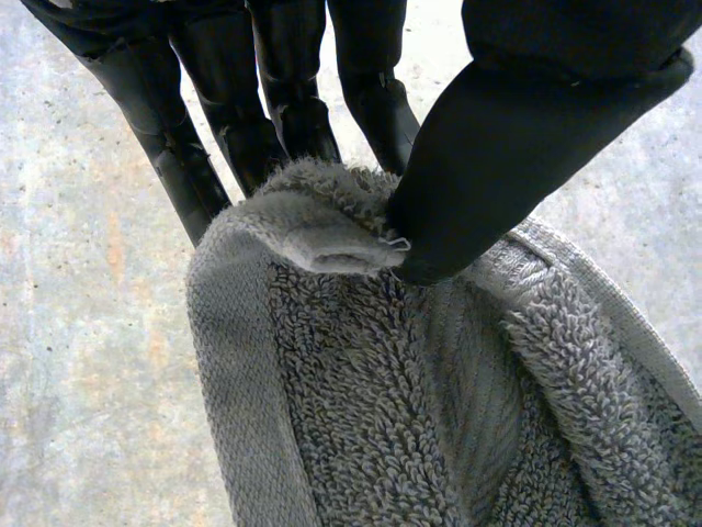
Distance of pixel (147, 172) from the lens? Report lengths in centimetres. Format: JSON
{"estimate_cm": 67.2}
Pixel (570, 213) — depth? Report lengths in centimetres. Format: JSON
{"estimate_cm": 79.9}
distance pixel (30, 100) and pixel (26, 208)
Report lengths in centimetres. Format: JSON
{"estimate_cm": 17.6}
Does pixel (620, 163) appear closer to the camera than pixel (123, 345) in this picture? Format: JSON
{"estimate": false}
For this image, determine the depth of pixel (30, 100). Report lengths in centimetres. Format: JSON
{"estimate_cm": 66.6}
is pixel (42, 276) closer than 100 centimetres to the camera
Format: JSON
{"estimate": true}
